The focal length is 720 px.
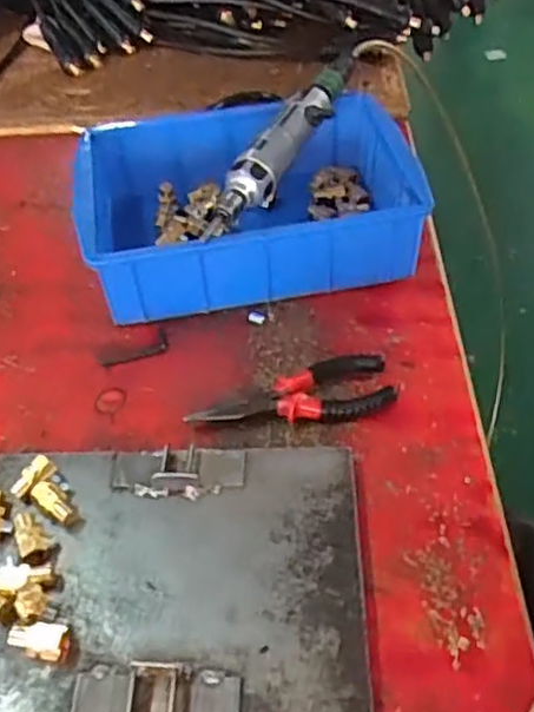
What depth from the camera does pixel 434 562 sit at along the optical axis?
0.475 metres

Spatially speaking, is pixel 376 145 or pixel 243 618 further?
pixel 376 145

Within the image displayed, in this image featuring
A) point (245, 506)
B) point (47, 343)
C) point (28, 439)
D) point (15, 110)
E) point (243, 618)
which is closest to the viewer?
point (243, 618)

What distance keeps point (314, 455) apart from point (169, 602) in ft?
0.457

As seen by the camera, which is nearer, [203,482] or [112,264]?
[203,482]

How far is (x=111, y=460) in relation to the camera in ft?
1.689

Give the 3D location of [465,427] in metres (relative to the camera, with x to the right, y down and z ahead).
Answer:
(0.147, 0.053, 0.540)

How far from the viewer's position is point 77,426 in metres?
0.561

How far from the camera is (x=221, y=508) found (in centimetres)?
48.9

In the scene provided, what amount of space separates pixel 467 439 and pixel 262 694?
0.233 metres

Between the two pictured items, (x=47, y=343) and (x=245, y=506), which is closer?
(x=245, y=506)

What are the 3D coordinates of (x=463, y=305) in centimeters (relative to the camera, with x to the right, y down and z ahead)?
(42.7, -10.9, 157.2)

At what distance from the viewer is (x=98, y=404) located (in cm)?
57.3

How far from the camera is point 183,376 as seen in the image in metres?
0.588

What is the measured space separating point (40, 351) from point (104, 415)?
0.090 m

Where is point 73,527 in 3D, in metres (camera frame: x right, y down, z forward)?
(-0.128, 0.114, 0.482)

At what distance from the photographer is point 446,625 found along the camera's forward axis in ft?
1.471

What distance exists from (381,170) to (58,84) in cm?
45.4

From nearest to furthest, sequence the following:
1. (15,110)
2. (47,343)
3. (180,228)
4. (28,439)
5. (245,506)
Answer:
1. (245,506)
2. (28,439)
3. (47,343)
4. (180,228)
5. (15,110)

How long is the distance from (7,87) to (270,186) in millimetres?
472

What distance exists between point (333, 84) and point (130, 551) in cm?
46.2

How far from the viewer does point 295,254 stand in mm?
600

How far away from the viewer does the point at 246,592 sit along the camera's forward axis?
0.450m
